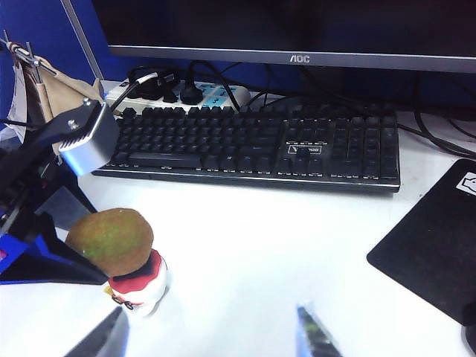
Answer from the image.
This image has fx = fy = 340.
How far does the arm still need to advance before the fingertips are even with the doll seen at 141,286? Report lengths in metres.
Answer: 0.15 metres
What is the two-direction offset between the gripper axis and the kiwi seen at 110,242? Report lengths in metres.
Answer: 0.10 metres to the left; 0.10 metres down
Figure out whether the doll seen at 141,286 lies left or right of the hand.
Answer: left
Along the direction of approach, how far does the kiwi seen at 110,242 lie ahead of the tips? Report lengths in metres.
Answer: 0.14 metres
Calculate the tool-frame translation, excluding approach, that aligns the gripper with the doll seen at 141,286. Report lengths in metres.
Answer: 0.09 metres to the left; 0.17 metres down
